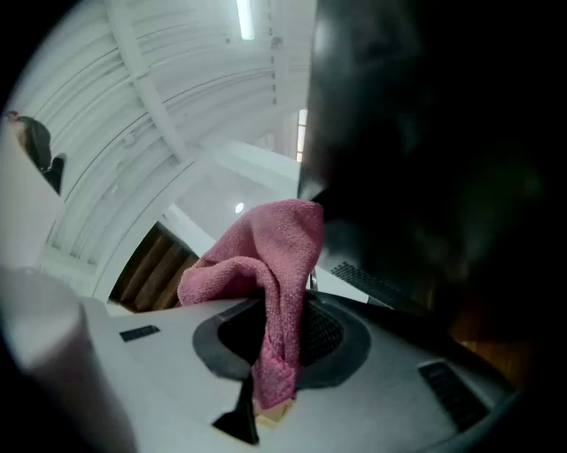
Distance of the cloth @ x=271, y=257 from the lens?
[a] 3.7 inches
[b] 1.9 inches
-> [a] 3.7 inches
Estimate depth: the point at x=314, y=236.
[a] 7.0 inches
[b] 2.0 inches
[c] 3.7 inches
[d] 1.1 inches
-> [c] 3.7 inches
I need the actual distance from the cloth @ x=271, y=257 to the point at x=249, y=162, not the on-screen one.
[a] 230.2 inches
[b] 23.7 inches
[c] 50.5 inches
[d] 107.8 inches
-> [c] 50.5 inches
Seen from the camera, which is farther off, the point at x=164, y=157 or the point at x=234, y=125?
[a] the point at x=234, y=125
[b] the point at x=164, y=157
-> [a] the point at x=234, y=125
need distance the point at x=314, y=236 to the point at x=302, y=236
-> 0.4 inches
